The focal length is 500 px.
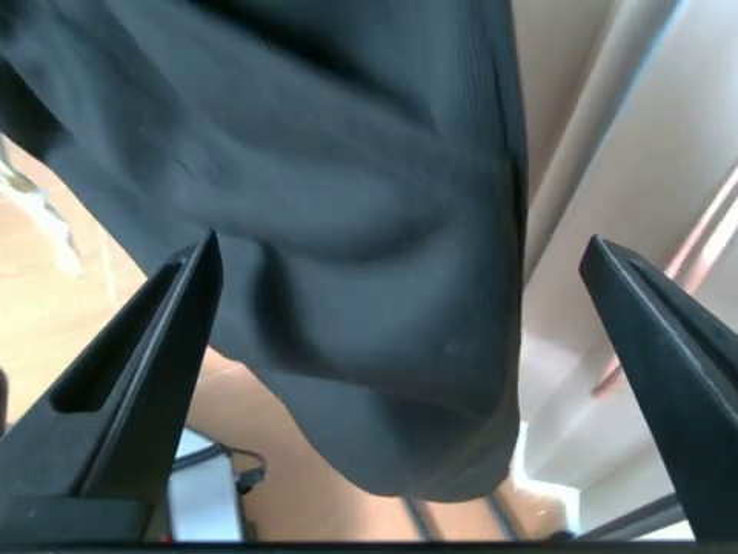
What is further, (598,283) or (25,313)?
(25,313)

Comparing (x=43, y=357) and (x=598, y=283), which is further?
(x=43, y=357)

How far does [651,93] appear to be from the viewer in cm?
54.8

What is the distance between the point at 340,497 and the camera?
105.8 centimetres

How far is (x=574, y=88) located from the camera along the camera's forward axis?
2.081ft

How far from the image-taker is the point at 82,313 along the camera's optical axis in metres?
1.257

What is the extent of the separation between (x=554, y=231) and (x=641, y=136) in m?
0.227

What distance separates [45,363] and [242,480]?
0.654 meters

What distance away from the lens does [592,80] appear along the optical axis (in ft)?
1.954

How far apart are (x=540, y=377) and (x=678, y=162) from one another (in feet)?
1.852

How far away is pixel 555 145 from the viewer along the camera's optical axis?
692 mm

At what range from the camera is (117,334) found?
110mm

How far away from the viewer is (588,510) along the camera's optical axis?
978mm

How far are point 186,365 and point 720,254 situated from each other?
59.1 cm

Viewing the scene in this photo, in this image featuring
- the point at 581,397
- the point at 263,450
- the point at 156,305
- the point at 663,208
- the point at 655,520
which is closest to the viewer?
the point at 156,305

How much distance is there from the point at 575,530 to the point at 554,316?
48.3 centimetres

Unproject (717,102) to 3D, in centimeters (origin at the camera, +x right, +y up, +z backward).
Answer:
(34.3, 17.2, -48.4)

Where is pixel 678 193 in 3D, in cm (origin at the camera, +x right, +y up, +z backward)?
(35.4, 9.6, -56.3)

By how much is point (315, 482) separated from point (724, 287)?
85.1 cm

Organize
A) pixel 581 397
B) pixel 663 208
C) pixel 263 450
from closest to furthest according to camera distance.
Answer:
pixel 663 208
pixel 581 397
pixel 263 450

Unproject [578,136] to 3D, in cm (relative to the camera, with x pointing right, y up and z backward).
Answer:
(27.6, 18.5, -65.0)

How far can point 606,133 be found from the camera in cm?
61.8

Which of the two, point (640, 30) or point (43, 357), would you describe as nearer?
point (640, 30)
